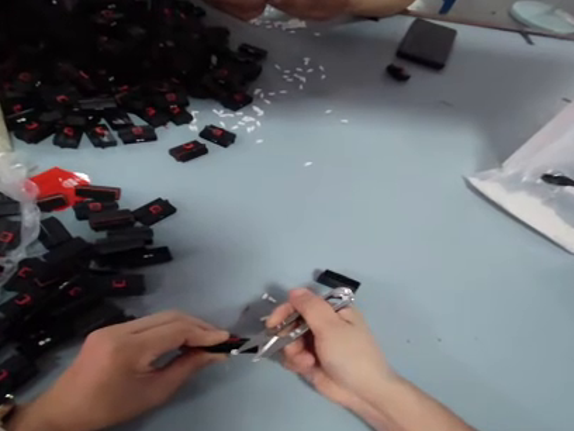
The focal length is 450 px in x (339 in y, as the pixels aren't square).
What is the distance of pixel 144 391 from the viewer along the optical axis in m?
0.262

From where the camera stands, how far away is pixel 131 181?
1.495 feet

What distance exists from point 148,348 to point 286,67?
541mm

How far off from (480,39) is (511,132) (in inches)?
11.84

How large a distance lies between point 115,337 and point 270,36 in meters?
0.618

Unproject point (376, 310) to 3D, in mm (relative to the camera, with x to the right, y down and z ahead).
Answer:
(83, 117, 398)

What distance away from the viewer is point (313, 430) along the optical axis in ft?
1.015

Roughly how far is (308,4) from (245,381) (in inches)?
24.02

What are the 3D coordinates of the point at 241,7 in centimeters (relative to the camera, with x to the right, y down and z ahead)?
(-6.1, -36.4, 64.5)

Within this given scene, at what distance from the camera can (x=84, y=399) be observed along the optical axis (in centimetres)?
24.6

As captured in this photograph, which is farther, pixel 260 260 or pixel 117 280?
pixel 260 260

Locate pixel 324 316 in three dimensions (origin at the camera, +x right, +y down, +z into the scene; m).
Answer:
(0.027, 0.095, 0.308)

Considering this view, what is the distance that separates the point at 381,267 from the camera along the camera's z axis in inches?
17.11

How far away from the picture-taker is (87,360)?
0.257 m

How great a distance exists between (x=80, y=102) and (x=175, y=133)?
0.099 meters

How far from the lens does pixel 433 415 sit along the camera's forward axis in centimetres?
27.9

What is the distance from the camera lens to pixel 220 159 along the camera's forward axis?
0.496 metres

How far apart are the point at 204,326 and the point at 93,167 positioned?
0.882 feet

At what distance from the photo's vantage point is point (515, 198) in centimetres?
53.0
